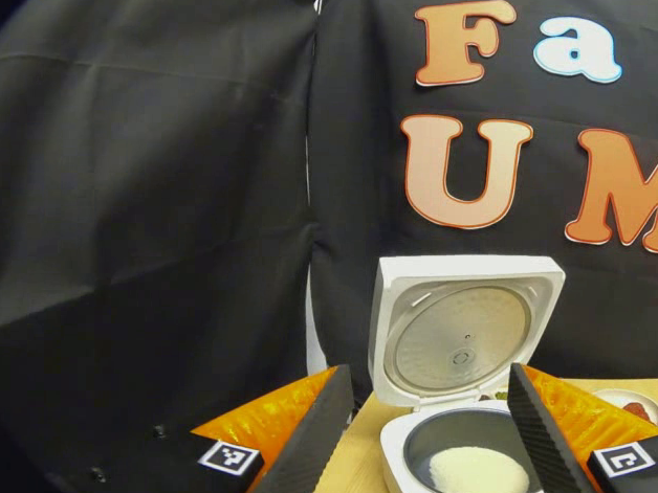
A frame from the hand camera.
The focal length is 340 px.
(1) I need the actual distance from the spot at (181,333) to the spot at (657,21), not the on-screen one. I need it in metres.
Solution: 1.41 metres
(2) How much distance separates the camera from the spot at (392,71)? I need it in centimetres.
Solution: Somewhere near 80 centimetres.
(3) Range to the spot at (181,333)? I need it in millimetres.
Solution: Looks like 596 millimetres.
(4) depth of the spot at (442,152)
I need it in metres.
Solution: Approximately 0.76 metres.
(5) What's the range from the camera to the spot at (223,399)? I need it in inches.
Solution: The camera is 27 inches from the spot at (223,399).
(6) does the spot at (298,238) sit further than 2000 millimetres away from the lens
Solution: no
